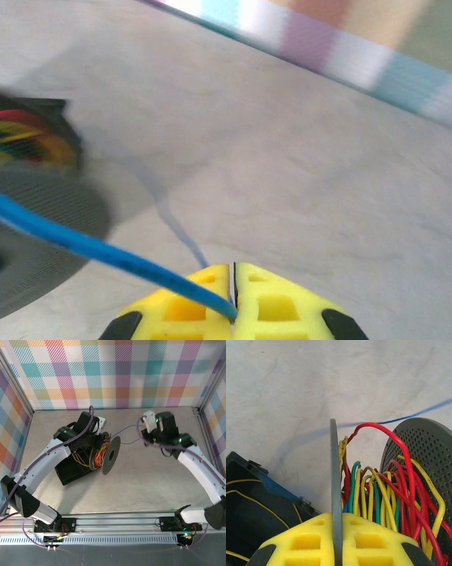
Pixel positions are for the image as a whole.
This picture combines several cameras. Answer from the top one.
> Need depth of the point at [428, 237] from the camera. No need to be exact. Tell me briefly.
It's 15 in away.
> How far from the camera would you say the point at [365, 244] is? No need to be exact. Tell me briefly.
Somewhere near 15 in.
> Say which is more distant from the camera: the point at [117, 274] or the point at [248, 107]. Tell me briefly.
The point at [248, 107].
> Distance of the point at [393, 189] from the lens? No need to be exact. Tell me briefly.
16 in from the camera.
